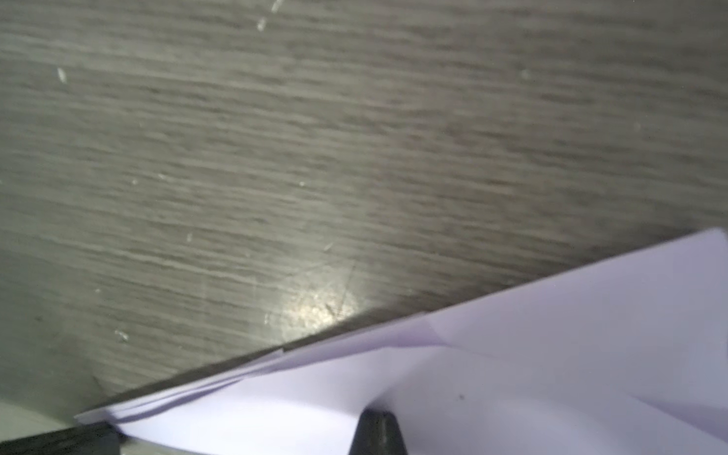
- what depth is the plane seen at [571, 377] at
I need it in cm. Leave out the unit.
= 7.3
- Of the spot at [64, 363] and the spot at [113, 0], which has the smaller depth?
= spot at [113, 0]
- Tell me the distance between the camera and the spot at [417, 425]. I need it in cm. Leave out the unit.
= 8.8
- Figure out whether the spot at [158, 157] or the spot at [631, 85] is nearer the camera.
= spot at [631, 85]
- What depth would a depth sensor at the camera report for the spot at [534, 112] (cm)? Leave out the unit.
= 6.3
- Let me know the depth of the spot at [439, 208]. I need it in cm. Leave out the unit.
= 7.3
